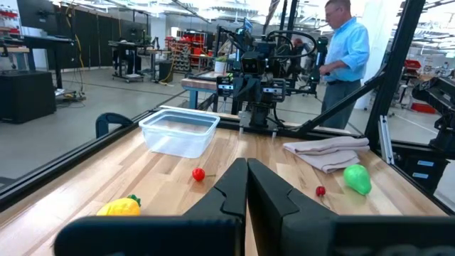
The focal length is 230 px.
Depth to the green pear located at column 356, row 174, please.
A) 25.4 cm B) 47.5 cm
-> B)
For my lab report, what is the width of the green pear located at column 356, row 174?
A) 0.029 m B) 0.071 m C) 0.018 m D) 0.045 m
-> D)
